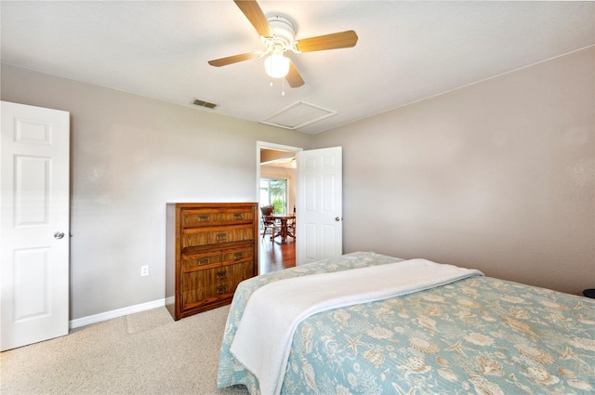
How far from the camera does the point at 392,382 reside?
0.68 metres

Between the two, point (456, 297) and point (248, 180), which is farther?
point (248, 180)

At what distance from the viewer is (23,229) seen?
76.2 inches

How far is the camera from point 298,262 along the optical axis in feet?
12.7

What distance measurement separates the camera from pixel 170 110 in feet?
9.14

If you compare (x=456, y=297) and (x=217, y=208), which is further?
(x=217, y=208)

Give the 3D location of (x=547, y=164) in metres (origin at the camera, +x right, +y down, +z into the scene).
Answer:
(2.08, -0.28, 1.98)

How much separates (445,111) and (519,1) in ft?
4.04

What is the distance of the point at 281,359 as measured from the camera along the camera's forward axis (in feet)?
3.30

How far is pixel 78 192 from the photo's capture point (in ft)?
7.45

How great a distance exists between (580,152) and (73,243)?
14.4 feet

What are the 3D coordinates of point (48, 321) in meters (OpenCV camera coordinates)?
(-2.12, 1.05, 2.03)

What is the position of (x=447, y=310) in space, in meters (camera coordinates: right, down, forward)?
(0.71, 0.54, 1.13)

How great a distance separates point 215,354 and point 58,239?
5.54 feet

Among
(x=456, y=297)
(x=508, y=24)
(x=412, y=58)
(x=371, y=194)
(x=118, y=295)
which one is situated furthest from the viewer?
(x=371, y=194)

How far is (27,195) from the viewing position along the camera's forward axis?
77.1 inches

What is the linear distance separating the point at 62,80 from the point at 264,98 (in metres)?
1.88

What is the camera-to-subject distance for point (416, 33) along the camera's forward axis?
1666 mm

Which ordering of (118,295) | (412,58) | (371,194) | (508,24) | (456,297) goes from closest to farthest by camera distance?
(456,297) → (508,24) → (412,58) → (118,295) → (371,194)

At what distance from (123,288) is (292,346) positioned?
2369 millimetres

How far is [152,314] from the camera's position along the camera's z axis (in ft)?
8.18

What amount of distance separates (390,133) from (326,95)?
1.02 m

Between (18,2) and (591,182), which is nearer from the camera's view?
(18,2)
